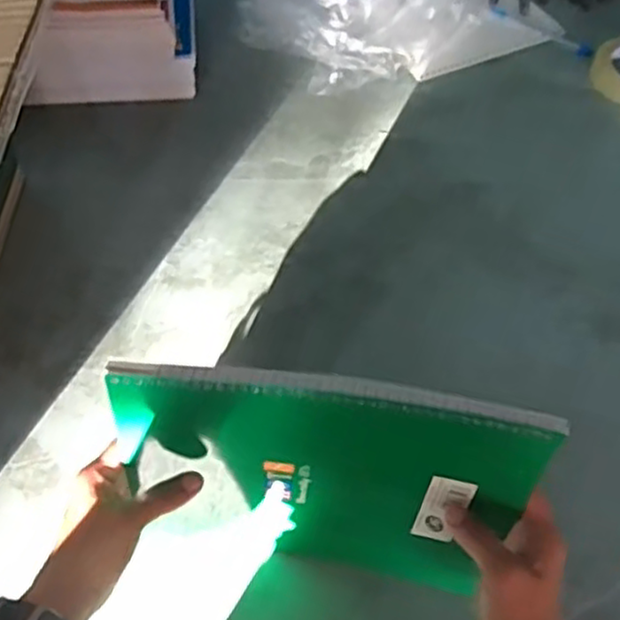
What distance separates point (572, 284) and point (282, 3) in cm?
46.0

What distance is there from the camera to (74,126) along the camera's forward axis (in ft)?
2.49

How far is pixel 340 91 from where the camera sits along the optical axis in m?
0.83

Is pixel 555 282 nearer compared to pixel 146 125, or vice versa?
pixel 555 282

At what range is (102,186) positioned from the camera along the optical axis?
2.357 ft

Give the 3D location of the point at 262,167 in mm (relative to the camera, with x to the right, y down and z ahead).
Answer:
(-51, -145, 761)

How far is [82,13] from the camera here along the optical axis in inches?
27.58

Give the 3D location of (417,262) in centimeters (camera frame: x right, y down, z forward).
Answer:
(10.1, -4.2, 68.3)

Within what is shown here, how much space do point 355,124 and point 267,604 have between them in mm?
527

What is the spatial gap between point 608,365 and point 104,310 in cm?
45.5

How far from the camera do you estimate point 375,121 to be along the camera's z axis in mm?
811

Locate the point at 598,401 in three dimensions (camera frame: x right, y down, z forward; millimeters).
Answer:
(246, 81, 611)

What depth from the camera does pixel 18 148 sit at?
72.0 cm

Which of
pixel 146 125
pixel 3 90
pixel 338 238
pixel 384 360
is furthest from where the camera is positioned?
pixel 146 125

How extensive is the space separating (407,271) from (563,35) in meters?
0.43

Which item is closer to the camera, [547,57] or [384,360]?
[384,360]

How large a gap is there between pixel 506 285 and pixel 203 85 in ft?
1.34

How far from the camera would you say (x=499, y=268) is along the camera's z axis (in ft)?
2.25

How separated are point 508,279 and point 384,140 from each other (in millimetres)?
216

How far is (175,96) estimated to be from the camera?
798 millimetres

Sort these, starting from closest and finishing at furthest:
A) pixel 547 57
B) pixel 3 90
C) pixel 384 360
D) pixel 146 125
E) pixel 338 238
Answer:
pixel 3 90 → pixel 384 360 → pixel 338 238 → pixel 146 125 → pixel 547 57

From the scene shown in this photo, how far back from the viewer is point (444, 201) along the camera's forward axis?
2.374 feet
